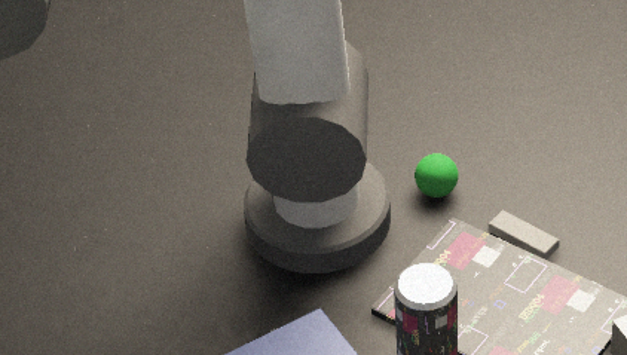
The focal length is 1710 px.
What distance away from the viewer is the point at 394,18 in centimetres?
188.7

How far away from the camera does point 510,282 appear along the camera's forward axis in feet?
5.20

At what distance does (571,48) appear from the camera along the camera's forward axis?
183.1cm

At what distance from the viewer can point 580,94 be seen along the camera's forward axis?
1.78 metres

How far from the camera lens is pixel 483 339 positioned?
153.7cm

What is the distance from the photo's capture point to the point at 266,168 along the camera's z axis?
60.60 inches

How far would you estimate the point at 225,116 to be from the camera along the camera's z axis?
5.873 feet

